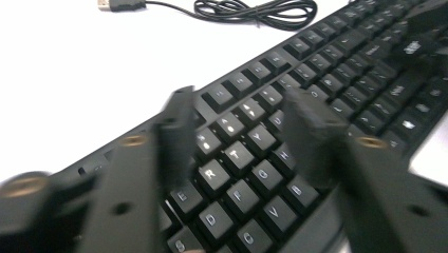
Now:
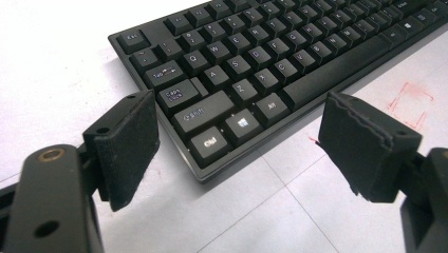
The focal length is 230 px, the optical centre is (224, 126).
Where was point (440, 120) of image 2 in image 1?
out of view
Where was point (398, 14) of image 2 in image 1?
[396, 107]
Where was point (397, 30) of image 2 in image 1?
[398, 135]
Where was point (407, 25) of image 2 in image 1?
[407, 124]
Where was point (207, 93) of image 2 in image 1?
out of view
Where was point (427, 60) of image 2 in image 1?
[434, 161]
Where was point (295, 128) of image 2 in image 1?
out of view
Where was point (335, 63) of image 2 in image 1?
[324, 213]
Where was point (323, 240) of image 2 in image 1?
out of view
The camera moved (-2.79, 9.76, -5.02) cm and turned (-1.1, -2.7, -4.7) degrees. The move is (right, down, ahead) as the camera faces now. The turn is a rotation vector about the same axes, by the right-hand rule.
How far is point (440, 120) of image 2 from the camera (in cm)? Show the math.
Match in image 1: out of view, so can't triangulate
Depth by eye ≈ 17.9 cm
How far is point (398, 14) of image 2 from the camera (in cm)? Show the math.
Match in image 1: (396, 107)
Lens distortion: small
Corrected for the turn = (396, 107) rotated by (1.1, 2.7, 4.7) degrees = (415, 117)
Parallax in y = 117 − 14 = 103 px
Pixels from centre = 117 − 126 = -9 px
Depth = (focal length × move down − pixels from centre × move ahead) ÷ parallax = (230 × 9.76 − (-9) × (-5.02)) ÷ 103 = (2244.8 − 45.18) ÷ 103 = 2199.62 ÷ 103 = 21.4 cm
